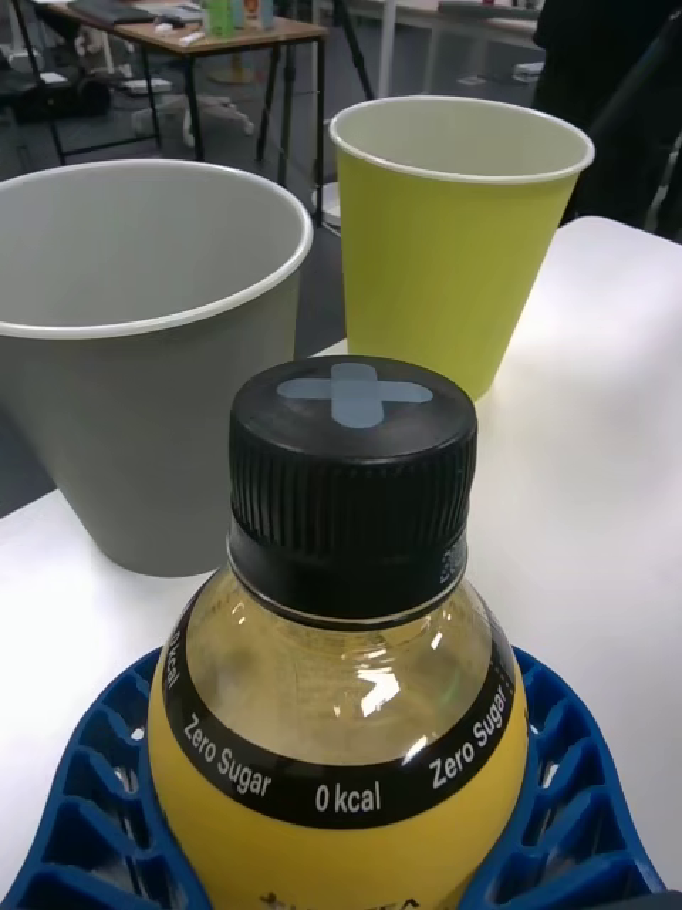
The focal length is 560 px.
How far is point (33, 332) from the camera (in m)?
0.231
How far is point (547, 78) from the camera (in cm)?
175.4
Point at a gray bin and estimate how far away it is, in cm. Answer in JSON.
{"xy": [135, 357], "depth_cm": 24.7}
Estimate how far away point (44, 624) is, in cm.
38.2
